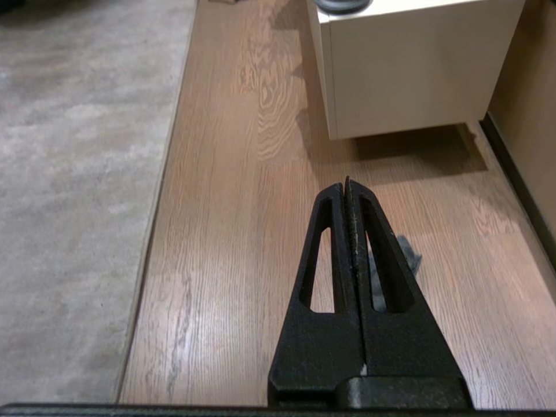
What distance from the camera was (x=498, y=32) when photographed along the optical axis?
687 mm

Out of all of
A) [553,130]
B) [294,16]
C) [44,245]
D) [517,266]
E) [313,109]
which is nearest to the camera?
[553,130]

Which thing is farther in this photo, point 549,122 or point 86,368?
point 86,368

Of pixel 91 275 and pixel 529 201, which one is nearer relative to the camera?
pixel 529 201

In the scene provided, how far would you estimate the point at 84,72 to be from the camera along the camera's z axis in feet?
4.684

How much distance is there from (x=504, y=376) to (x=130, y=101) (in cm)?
129.7

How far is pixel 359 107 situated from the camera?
821 mm

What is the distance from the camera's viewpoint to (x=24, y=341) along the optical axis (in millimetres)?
843

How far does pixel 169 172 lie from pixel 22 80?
32.85 inches

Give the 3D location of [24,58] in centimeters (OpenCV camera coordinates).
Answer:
(-99.6, -58.9, 154.7)

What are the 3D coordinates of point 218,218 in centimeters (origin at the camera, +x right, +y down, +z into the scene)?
(-15.0, 2.3, 95.2)

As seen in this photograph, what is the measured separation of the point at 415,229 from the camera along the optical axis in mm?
837

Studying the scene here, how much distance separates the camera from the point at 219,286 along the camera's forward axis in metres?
0.841

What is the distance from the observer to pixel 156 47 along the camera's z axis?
57.53 inches

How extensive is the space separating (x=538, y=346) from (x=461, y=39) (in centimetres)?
60.9

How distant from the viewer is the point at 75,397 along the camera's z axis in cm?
73.8

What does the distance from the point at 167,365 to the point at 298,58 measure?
1032 mm
